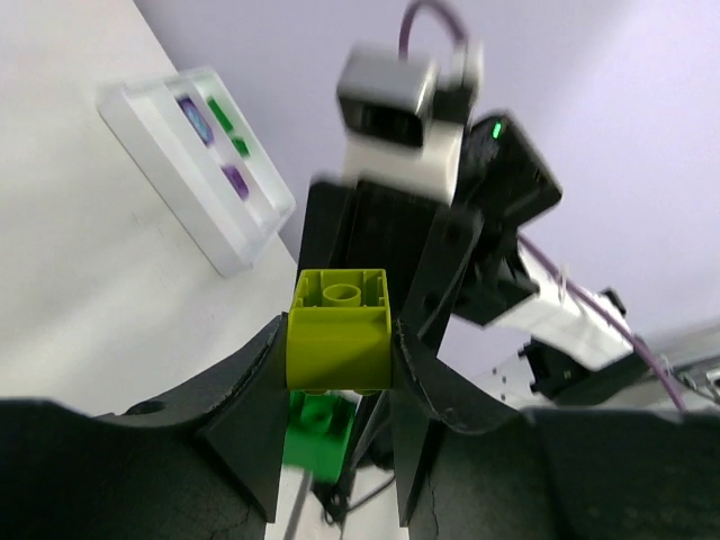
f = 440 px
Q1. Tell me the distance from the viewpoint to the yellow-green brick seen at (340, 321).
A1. about 13.4 cm

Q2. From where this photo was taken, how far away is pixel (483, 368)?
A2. about 93.8 cm

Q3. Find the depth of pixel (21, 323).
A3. about 34.7 cm

